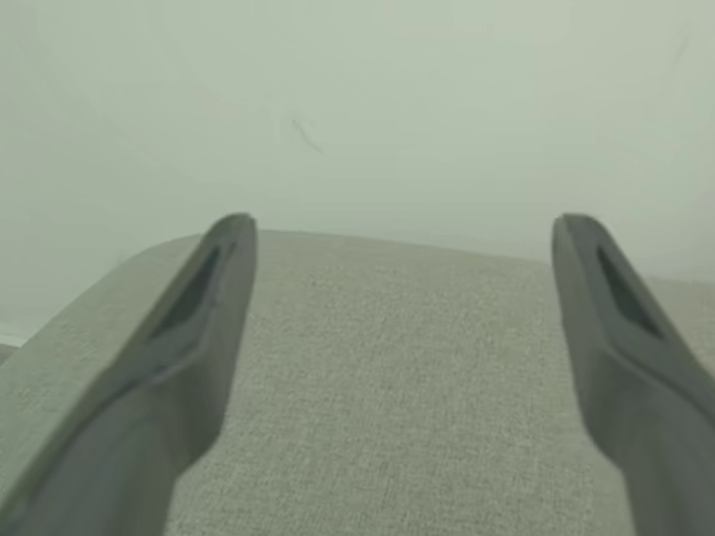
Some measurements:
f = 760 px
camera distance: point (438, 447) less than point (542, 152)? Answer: yes
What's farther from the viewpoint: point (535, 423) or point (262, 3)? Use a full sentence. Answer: From the camera's viewpoint, the farther of point (535, 423) and point (262, 3) is point (262, 3).
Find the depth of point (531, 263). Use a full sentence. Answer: The distance from the camera to point (531, 263) is 49.1 cm.
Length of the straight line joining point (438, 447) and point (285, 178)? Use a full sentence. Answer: Point (438, 447) and point (285, 178) sit about 38.4 cm from each other.
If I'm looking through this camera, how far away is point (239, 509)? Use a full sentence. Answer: Seen from the camera, point (239, 509) lies at a depth of 30.8 cm.
